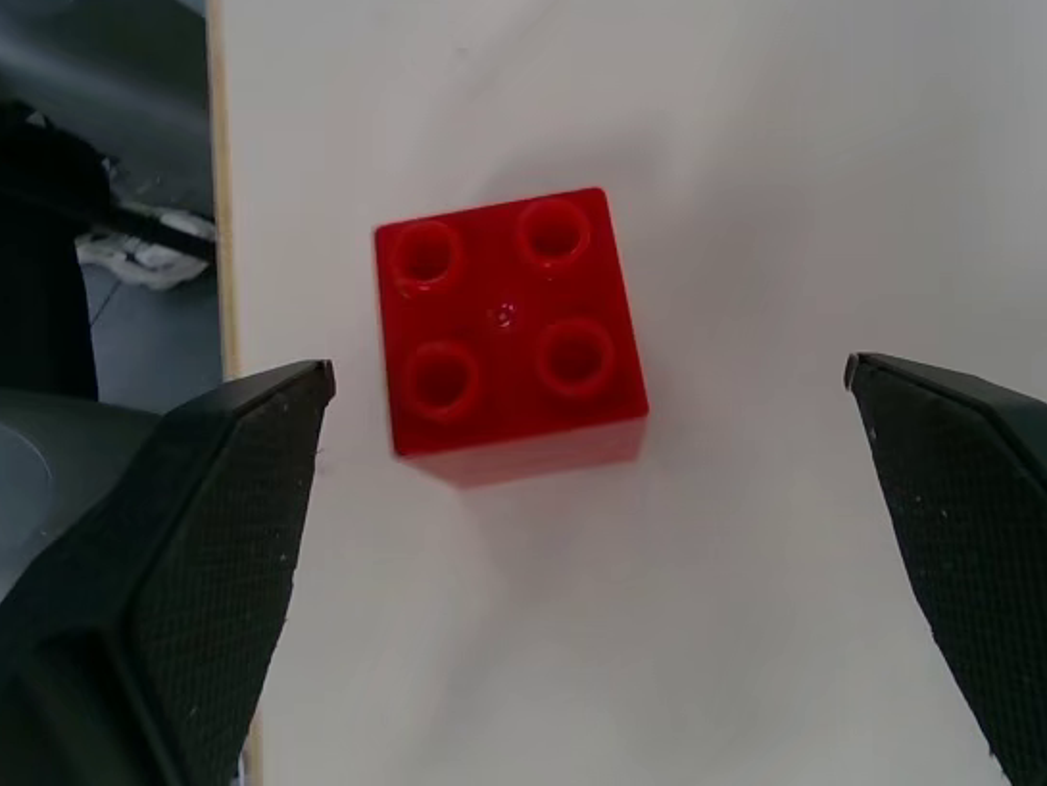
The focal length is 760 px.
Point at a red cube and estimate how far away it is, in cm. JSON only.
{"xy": [508, 333], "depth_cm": 9.5}
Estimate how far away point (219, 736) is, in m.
0.068
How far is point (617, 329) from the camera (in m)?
0.095
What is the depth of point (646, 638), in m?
0.113
